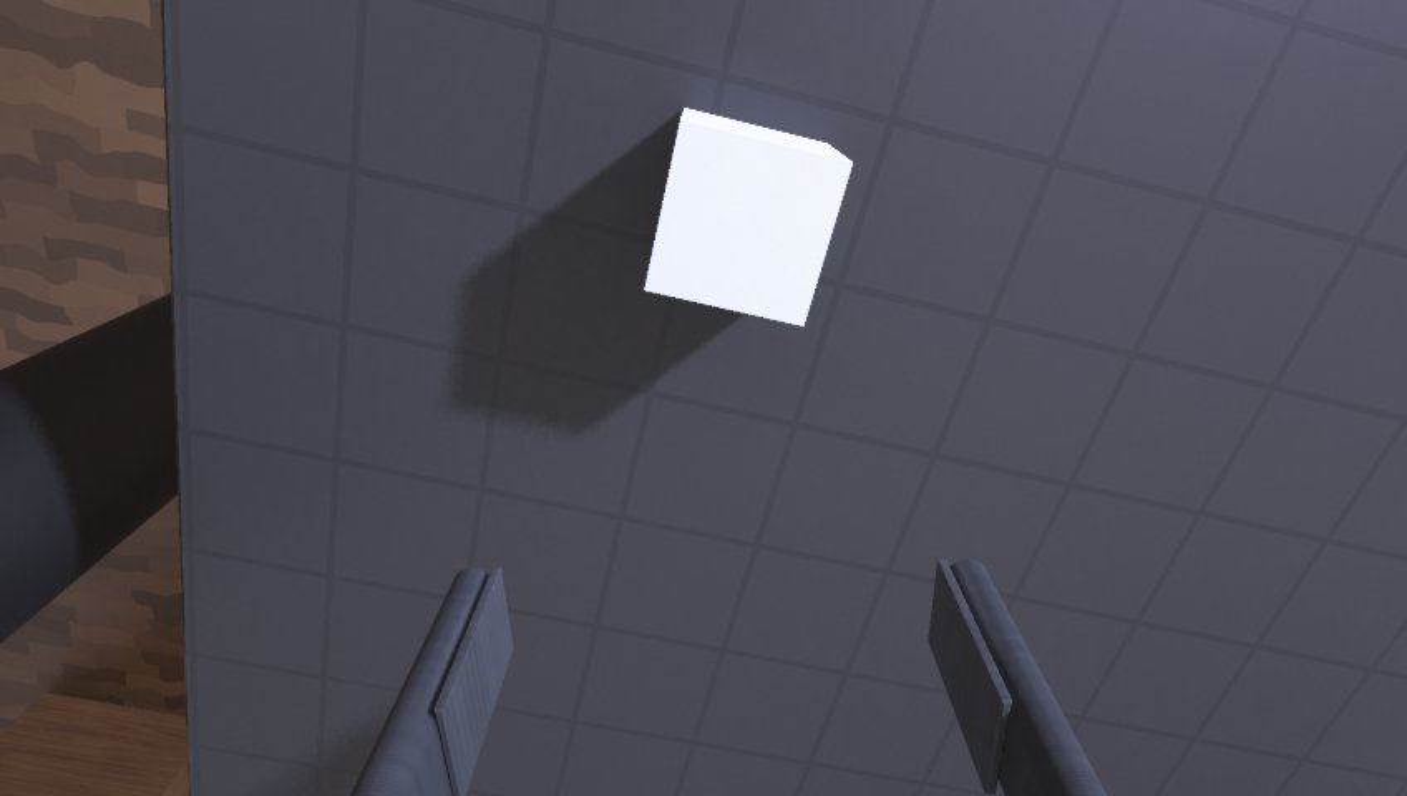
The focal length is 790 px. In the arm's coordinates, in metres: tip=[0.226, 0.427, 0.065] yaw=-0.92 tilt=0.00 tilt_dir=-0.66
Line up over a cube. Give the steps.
Cube: pixel (745, 218)
Going straight down, the gripper lands at: (713, 400)
Gap right in the picture ~ 0.008 m
Gap up in the picture ~ 0.062 m
Picture right, in the arm's axes = (cos(yaw), sin(yaw)) = (cos(-0.92), sin(-0.92)) = (0.606, -0.796)
Picture up, in the arm's axes = (-sin(yaw), cos(yaw)) = (0.796, 0.606)
Move = gap right * picture right + gap up * picture up = 0.008 * (0.606, -0.796) + 0.062 * (0.796, 0.606) = (0.054, 0.031) m
Goal = tip + move = (0.226, 0.427) + (0.054, 0.031) = (0.280, 0.458) m
Distance to move = sqrt(0.054**2 + 0.031**2) = 0.062 m
Lined up before the move (within 0.02 m)? 0.062 >= 0.02, so no
